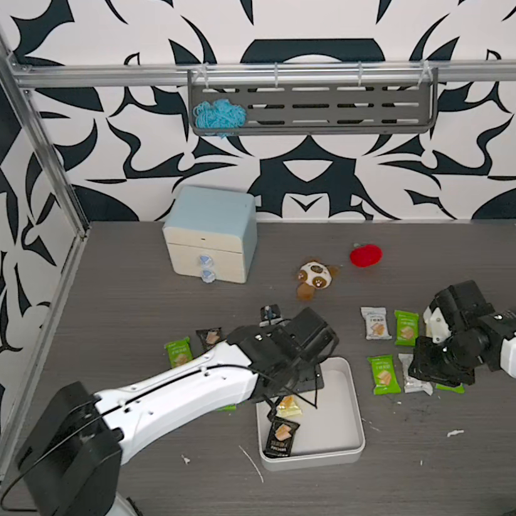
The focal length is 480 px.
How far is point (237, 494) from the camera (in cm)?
82.0
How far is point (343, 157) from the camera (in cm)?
113.4
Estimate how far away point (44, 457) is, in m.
0.454
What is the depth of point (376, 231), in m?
1.249
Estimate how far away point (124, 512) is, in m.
0.574
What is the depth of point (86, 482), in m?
0.418
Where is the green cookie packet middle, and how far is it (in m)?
(382, 367), 0.955 m
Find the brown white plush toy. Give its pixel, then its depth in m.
(314, 274), 1.082 m
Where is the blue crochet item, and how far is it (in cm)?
(222, 116), 92.5 cm
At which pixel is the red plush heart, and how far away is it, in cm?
(368, 256), 114.0 cm
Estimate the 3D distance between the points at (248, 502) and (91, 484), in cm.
46.5
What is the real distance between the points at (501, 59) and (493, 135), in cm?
18.1
